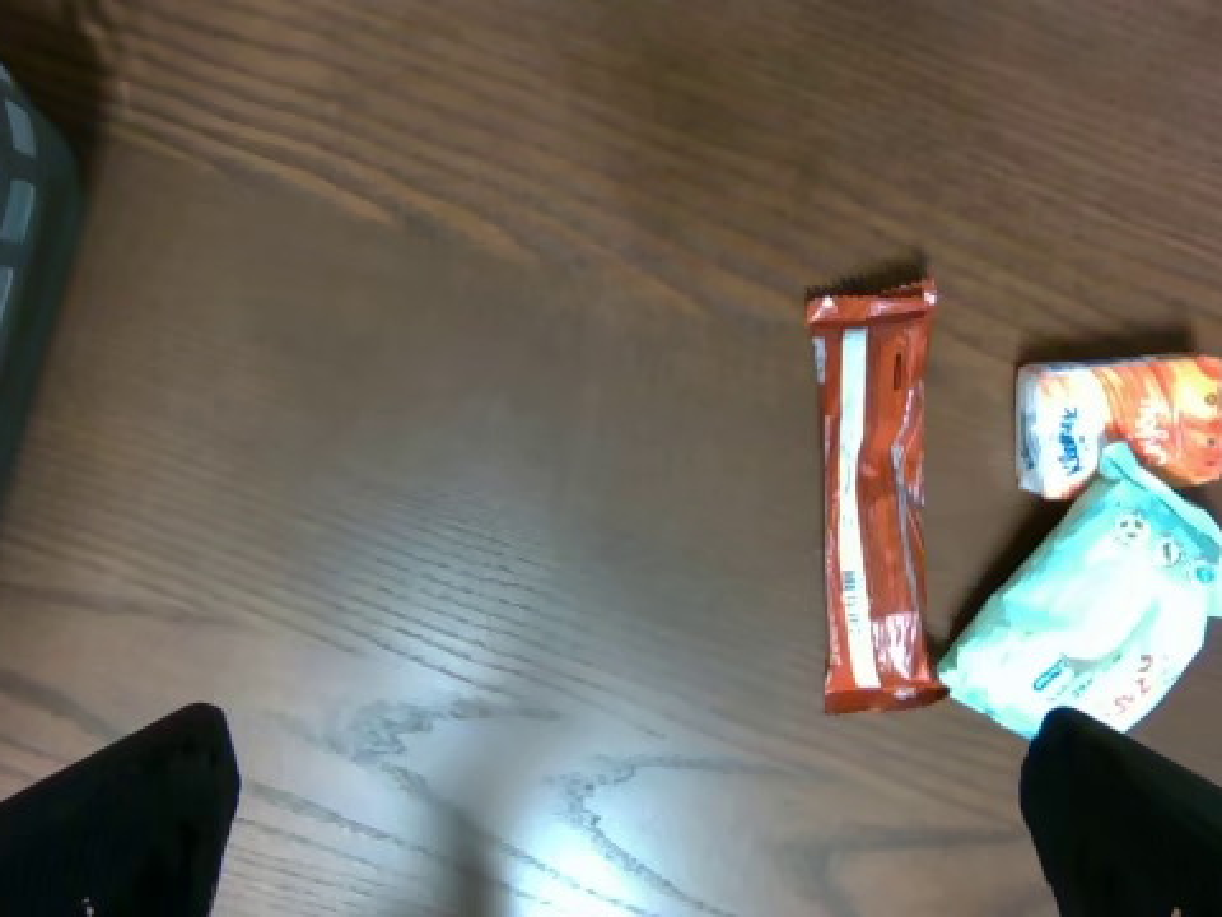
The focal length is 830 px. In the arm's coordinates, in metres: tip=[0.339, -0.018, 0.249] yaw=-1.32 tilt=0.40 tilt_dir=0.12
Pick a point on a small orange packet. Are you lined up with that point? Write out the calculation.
Small orange packet: at (1144, 403)
Spot straight below the gripper: (592, 501)
Gap right in the image ≈ 0.219 m
Gap up in the image ≈ 0.043 m
Image right, in the arm's axes = (cos(yaw), sin(yaw)) = (cos(-1.32), sin(-1.32)) = (0.248, -0.969)
Image up, in the arm's axes = (-sin(yaw), cos(yaw)) = (0.969, 0.248)
Move = gap right · image right + gap up · image up = 0.219 · (0.248, -0.969) + 0.043 · (0.969, 0.248) = (0.096, -0.202) m
New position = tip + move = (0.339, -0.018) + (0.096, -0.202) = (0.435, -0.220) m
Distance to move = √(0.096² + (-0.202)²) = 0.224 m
Lined up (within 0.02 m)? 0.224 ≥ 0.02, so no
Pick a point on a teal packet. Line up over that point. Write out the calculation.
Teal packet: at (1083, 640)
Spot straight below the gripper: (592, 501)
Gap right in the image ≈ 0.194 m
Gap up in the image ≈ -0.051 m
Image right, in the arm's axes = (cos(yaw), sin(yaw)) = (cos(-1.32), sin(-1.32)) = (0.248, -0.969)
Image up, in the arm's axes = (-sin(yaw), cos(yaw)) = (0.969, 0.248)
Move = gap right · image right + gap up · image up = 0.194 · (0.248, -0.969) + (-0.051) · (0.969, 0.248) = (-0.001, -0.201) m
New position = tip + move = (0.339, -0.018) + (-0.001, -0.201) = (0.338, -0.219) m
Distance to move = √((-0.001)² + (-0.201)²) = 0.201 m
Lined up before moving (within 0.02 m)? 0.201 ≥ 0.02, so no
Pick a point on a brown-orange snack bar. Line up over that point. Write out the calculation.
Brown-orange snack bar: at (871, 329)
Spot straight below the gripper: (592, 501)
Gap right in the image ≈ 0.113 m
Gap up in the image ≈ 0.072 m
Image right, in the arm's axes = (cos(yaw), sin(yaw)) = (cos(-1.32), sin(-1.32)) = (0.248, -0.969)
Image up, in the arm's axes = (-sin(yaw), cos(yaw)) = (0.969, 0.248)
Move = gap right · image right + gap up · image up = 0.113 · (0.248, -0.969) + 0.072 · (0.969, 0.248) = (0.098, -0.092) m
New position = tip + move = (0.339, -0.018) + (0.098, -0.092) = (0.437, -0.110) m
Distance to move = √(0.098² + (-0.092)²) = 0.134 m
Lined up before moving (within 0.02 m)? 0.134 ≥ 0.02, so no
